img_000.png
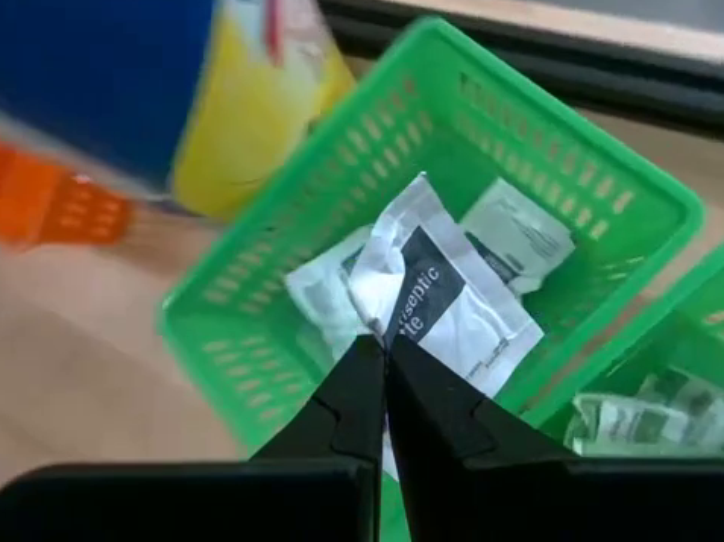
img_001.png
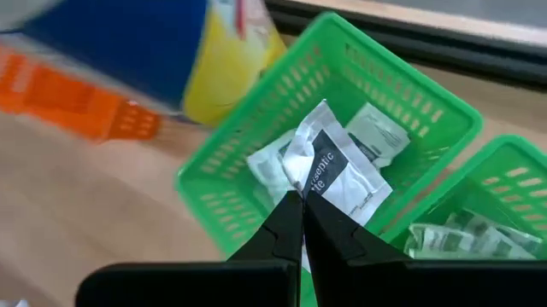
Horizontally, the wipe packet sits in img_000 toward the right.
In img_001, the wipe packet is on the right.
